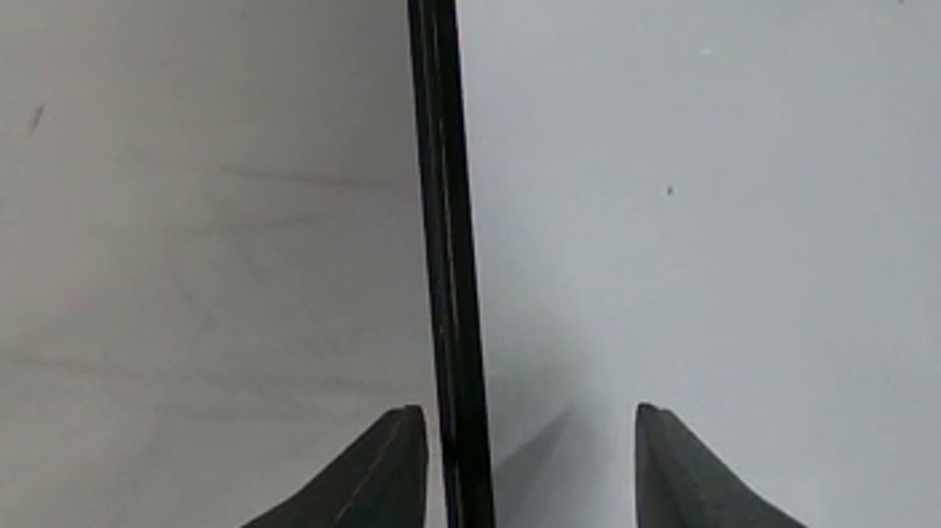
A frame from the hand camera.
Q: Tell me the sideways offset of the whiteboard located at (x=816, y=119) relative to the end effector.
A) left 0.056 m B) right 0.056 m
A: B
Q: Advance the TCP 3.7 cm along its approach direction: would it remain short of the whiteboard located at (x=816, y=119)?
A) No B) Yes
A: B
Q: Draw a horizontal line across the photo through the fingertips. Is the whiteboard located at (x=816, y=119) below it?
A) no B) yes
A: A
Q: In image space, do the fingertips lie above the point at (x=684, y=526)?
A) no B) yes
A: B
